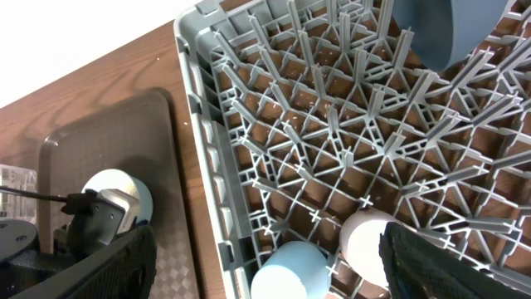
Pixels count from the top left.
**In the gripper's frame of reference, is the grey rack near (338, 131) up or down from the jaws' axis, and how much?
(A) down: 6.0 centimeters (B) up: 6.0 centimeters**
A

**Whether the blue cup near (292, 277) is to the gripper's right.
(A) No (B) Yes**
B

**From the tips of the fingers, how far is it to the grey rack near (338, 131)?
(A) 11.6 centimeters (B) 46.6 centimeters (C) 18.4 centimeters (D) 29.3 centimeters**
D

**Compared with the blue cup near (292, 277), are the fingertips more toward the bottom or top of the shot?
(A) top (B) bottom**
A

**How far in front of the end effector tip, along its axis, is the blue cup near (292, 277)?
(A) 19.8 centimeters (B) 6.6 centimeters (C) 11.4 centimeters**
C

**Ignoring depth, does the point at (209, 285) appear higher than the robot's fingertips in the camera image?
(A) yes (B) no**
B

